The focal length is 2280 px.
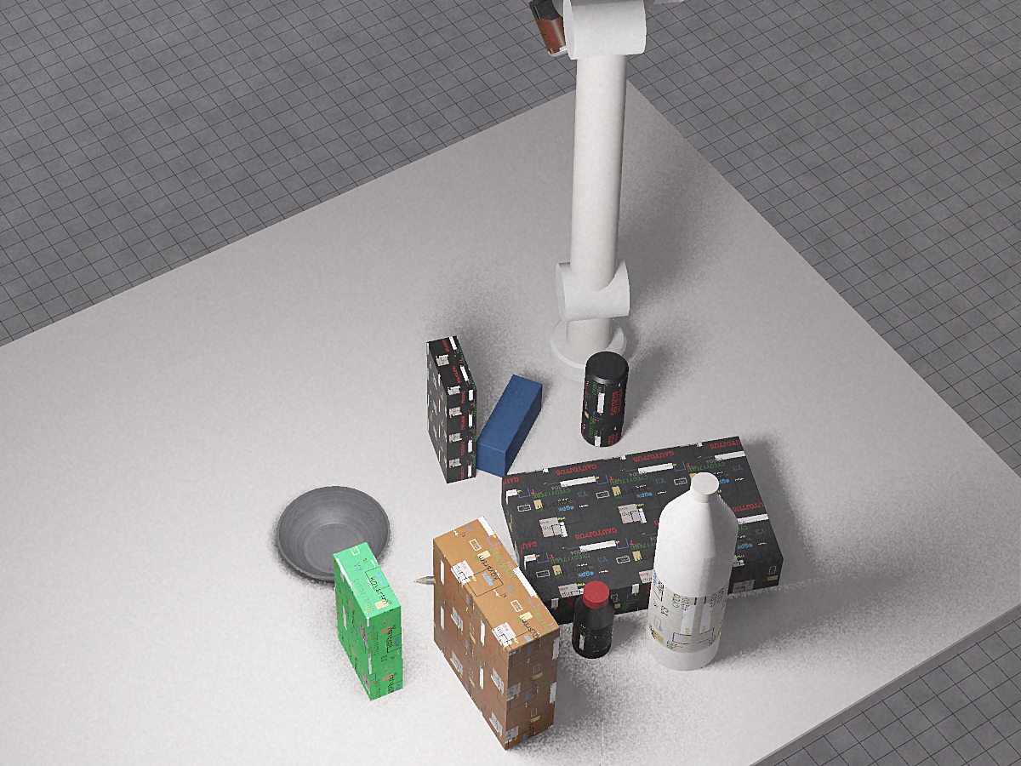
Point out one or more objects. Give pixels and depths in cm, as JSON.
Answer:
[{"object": "bottle", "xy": [593, 621], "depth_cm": 262.8}, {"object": "bowl", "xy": [330, 528], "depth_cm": 279.2}]

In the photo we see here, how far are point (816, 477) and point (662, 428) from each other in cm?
20.5

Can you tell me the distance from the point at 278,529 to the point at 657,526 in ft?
1.498

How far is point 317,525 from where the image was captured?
279.2 centimetres

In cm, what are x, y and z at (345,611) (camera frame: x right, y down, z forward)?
(-18.8, 26.1, 260.2)

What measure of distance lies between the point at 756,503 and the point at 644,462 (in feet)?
0.483

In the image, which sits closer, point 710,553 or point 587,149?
point 710,553

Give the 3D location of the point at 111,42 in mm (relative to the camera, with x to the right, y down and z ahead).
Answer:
(-794, -676, 4526)

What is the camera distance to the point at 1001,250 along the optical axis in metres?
4.225

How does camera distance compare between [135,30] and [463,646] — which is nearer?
[463,646]

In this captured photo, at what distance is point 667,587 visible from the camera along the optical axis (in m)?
2.566

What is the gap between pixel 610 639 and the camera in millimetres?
2678

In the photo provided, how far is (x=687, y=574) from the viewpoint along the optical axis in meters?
2.527

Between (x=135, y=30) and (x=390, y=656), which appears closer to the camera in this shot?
(x=390, y=656)

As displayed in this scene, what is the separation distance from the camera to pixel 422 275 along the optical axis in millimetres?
3065

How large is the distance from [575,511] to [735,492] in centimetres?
19.8

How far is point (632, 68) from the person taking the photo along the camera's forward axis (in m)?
4.513

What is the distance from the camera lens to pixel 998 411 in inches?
156.78
